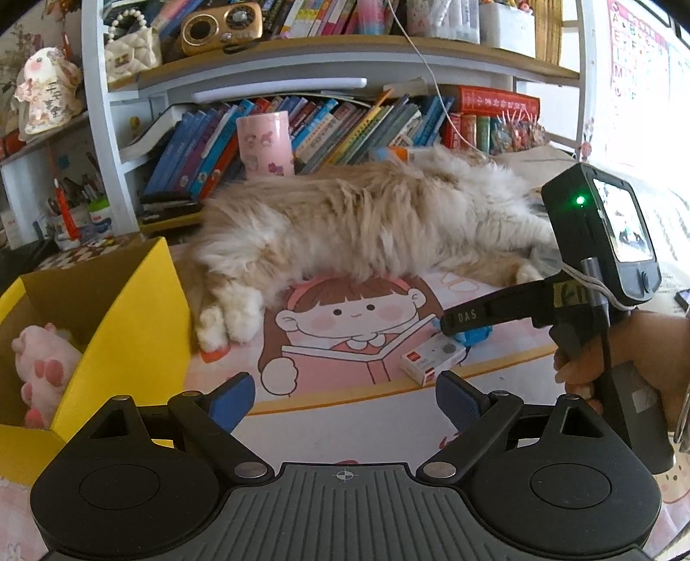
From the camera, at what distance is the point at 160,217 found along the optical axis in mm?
514

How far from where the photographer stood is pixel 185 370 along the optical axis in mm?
270

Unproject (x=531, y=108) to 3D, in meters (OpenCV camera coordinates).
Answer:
(0.401, -0.411, 0.529)

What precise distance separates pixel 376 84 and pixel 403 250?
409 mm

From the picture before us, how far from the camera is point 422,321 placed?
32.1cm

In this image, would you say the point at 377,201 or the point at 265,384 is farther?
the point at 377,201

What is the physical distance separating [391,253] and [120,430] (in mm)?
332

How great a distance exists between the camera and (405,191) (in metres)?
0.37

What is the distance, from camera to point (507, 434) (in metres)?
0.08

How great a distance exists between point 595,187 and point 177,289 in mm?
339

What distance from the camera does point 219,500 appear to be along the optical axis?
1.93 inches

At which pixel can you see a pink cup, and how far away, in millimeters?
(265, 142), 446 millimeters

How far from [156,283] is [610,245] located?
32.0 cm

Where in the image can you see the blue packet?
(476, 334)

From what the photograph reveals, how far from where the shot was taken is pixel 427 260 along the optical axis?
382 millimetres

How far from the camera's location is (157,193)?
0.51 meters

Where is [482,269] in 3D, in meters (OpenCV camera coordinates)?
(0.168, -0.035, 0.376)

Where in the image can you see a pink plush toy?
(39, 370)

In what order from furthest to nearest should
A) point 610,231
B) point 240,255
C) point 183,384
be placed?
point 240,255
point 183,384
point 610,231

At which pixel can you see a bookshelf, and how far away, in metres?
(345, 125), 0.525 metres

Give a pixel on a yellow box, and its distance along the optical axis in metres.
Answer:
[129, 319], 0.186 metres

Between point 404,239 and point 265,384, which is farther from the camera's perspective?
point 404,239

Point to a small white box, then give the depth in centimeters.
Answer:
(431, 358), 26.0 centimeters
